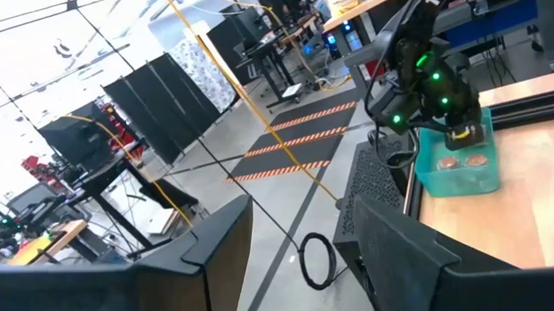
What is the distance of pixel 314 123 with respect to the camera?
3361 millimetres

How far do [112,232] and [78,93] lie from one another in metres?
3.06

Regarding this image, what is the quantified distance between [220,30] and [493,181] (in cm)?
537.7

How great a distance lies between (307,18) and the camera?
444.4 cm

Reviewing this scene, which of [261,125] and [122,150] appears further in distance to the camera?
[261,125]

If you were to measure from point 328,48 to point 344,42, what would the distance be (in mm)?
2770

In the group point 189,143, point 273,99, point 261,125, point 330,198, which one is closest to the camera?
point 330,198

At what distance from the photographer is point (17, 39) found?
13.853ft

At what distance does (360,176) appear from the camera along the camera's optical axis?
46.09 inches

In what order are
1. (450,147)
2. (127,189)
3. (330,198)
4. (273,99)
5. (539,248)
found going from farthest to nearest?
(273,99) > (127,189) > (330,198) > (450,147) > (539,248)

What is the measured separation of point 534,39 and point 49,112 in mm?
5933

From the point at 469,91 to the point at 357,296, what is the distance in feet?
4.00

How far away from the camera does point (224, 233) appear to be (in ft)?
0.24

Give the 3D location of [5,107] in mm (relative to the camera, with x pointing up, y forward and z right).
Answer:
(615, 3638, -3440)

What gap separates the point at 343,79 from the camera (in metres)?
4.06

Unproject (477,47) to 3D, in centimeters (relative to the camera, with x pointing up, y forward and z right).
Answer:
(82.5, 218.6, 152.8)

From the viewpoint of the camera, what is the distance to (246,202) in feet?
0.31

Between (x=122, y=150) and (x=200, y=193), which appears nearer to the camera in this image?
(x=122, y=150)

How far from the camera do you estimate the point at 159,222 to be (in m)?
2.95

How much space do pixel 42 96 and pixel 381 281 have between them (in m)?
5.63

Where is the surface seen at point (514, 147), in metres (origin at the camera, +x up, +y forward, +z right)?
(0.016, 0.527, 0.440)

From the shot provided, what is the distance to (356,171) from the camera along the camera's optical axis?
1207mm

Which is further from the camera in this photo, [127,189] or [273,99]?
[273,99]
